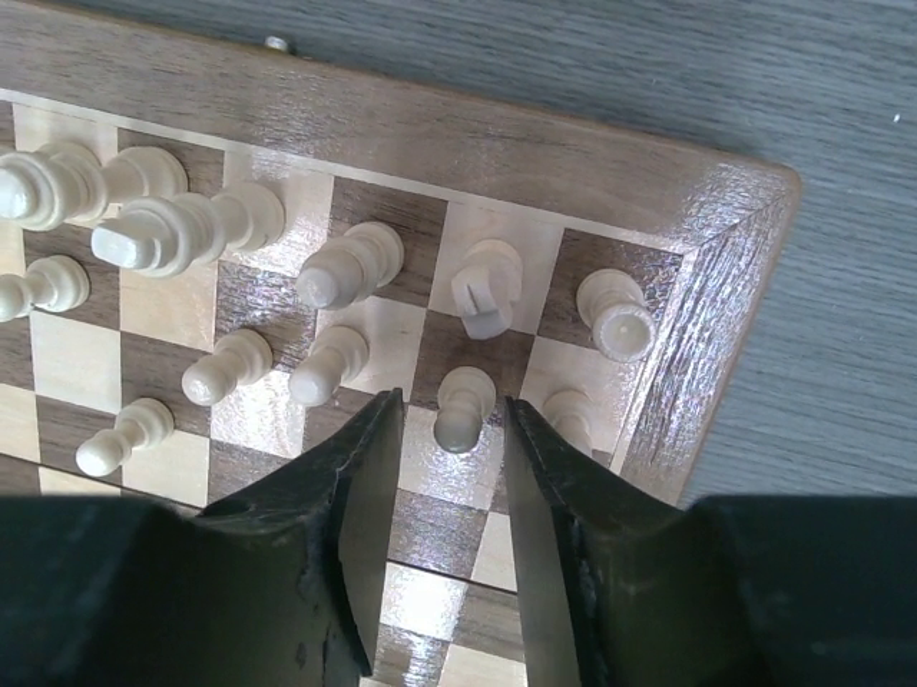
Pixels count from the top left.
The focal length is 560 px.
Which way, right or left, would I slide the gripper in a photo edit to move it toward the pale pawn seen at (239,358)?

Left.

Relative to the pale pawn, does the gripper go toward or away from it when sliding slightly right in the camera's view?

Away from.

